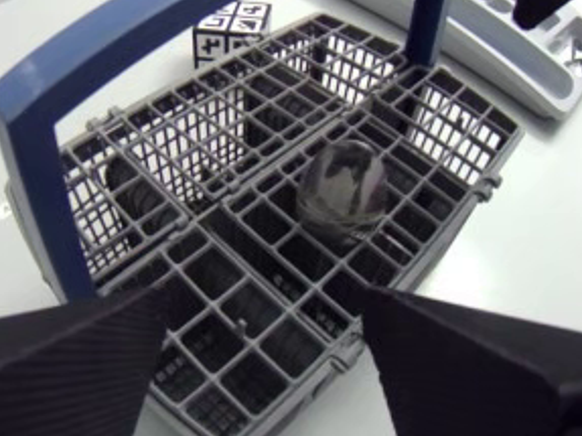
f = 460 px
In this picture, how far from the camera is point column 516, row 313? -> ~11.5 in.
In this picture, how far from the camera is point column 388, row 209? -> ~7.5 in.
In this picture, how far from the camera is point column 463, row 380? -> ~2.4 in.
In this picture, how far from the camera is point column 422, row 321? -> ~3.1 in.
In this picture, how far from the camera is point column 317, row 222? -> ~6.6 in.
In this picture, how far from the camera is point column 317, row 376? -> ~5.6 in.
